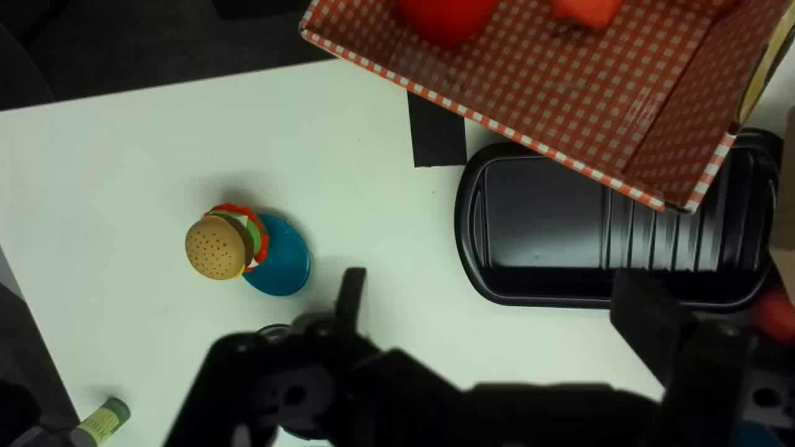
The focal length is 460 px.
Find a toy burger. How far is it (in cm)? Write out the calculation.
Position in the image: (227, 236)
Edge pixels: (194, 268), (259, 219)
Size in the image = √((259 − 194)² + (268 − 219)²) = 81 px
True size ≈ 8.0 cm
Depth = focal length × true size ÷ size in the image = 460 × 8.0 ÷ 81 = 45.4 cm
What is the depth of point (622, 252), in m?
0.412
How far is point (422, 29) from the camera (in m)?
0.353
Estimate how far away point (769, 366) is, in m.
0.111
